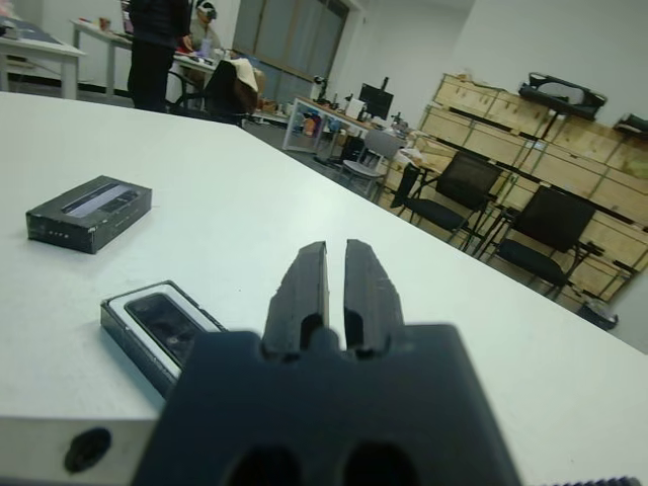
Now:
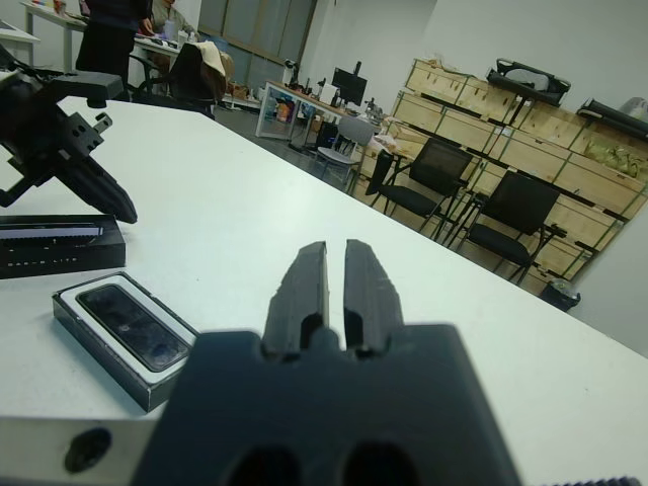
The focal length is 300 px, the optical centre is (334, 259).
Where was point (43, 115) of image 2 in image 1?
moved
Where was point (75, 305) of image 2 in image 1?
[124, 314]
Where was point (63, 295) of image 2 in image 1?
[112, 303]
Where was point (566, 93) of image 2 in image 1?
[602, 107]
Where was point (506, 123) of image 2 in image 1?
[538, 136]
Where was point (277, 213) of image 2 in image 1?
[313, 224]
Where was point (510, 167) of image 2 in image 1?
[543, 182]
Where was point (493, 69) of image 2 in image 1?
[525, 83]
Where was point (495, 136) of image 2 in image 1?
[527, 150]
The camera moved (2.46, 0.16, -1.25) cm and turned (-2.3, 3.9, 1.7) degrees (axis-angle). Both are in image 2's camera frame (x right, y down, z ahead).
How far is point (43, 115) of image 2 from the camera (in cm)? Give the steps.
Same point in image 1: it moved, so can't triangulate
Depth by eye ≈ 23.4 cm
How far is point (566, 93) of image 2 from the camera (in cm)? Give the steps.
Same point in image 1: (602, 107)
Lens distortion: too large to triangulate
Depth by eye ≈ 254.9 cm
